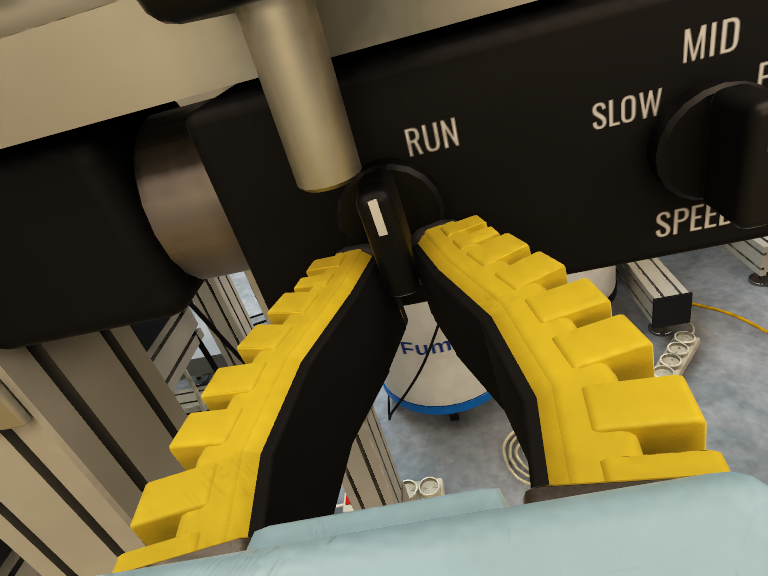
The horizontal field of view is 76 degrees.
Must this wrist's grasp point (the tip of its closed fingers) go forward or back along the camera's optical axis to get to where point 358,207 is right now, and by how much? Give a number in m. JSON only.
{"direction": "back", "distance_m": 0.024}

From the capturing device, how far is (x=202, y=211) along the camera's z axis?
175mm

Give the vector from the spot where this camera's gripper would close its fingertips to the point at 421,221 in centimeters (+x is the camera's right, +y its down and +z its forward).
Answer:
(0.3, -1.7, -0.3)

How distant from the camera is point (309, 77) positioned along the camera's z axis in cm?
10.0

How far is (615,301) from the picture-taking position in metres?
1.460

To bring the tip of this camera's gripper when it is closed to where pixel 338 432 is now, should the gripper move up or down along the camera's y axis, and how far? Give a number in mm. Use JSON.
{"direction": "down", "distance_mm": 33}

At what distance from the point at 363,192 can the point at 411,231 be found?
0.027 metres

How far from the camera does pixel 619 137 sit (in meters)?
0.132

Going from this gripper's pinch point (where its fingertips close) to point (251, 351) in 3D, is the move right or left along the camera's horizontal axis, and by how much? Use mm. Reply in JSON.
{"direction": "left", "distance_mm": 36}

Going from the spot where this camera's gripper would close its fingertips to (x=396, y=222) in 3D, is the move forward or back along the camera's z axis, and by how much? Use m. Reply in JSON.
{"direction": "back", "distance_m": 0.022}

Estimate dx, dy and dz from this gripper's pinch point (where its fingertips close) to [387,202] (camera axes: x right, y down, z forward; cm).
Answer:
(-0.6, -1.8, -2.6)

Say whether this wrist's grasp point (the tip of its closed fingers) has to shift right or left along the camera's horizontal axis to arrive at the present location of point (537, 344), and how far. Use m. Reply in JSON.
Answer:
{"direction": "right", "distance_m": 0.018}

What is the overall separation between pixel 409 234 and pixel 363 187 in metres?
0.020

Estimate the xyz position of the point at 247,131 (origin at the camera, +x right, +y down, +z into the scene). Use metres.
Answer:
(-0.037, -0.042, 0.134)

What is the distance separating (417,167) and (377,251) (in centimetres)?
2.9

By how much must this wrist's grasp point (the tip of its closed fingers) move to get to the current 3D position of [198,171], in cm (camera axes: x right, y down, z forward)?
(-7.1, -3.9, 3.1)

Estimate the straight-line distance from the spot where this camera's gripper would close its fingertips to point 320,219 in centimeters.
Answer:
3.3

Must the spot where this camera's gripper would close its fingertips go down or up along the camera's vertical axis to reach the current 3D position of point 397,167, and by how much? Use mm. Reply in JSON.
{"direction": "up", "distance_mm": 30}

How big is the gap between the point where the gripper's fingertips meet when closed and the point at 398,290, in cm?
1.4

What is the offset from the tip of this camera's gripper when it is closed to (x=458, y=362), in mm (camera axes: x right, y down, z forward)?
(159, 167, 960)
